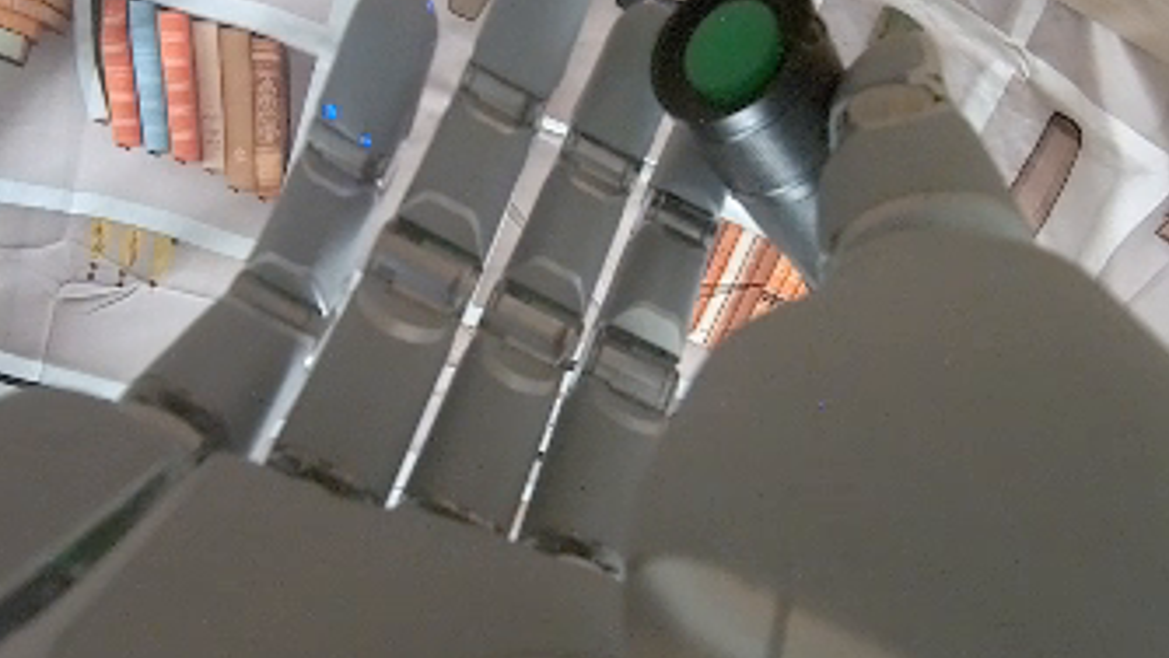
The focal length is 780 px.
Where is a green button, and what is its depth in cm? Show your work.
Location: (729, 57)
Opposite edges: (703, 20), (765, 82)
Apparent size = √((765 − 703)² + (82 − 20)²) = 88 px
Physical size ≈ 1.4 cm
Depth = focal length × physical size ÷ apparent size = 780 × 1.4 ÷ 88 = 12.4 cm
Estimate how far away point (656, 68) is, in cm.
13.0
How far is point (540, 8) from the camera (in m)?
0.136
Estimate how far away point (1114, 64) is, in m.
0.670
